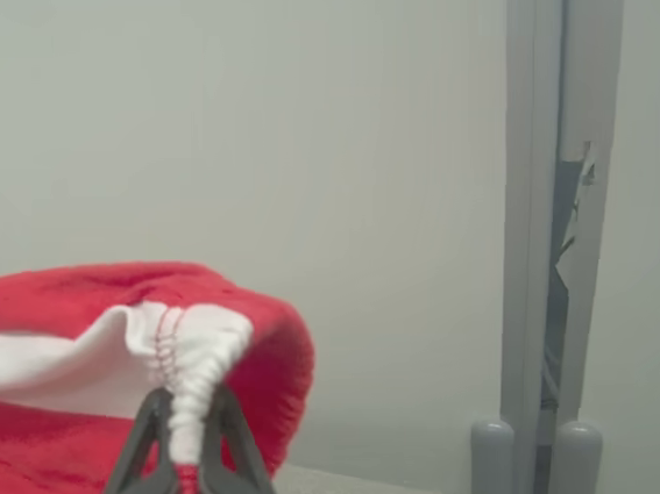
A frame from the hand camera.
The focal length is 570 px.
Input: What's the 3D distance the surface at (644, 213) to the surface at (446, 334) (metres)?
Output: Close to 0.168 m.
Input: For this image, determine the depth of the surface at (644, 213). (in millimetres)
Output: Its depth is about 488 mm.
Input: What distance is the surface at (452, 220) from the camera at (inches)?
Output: Around 20.6 in.
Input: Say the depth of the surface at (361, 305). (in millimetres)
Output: 571 mm, roughly.
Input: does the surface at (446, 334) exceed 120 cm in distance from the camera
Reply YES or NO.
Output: NO
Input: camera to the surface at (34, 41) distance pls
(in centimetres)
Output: Depth: 58.0 cm.
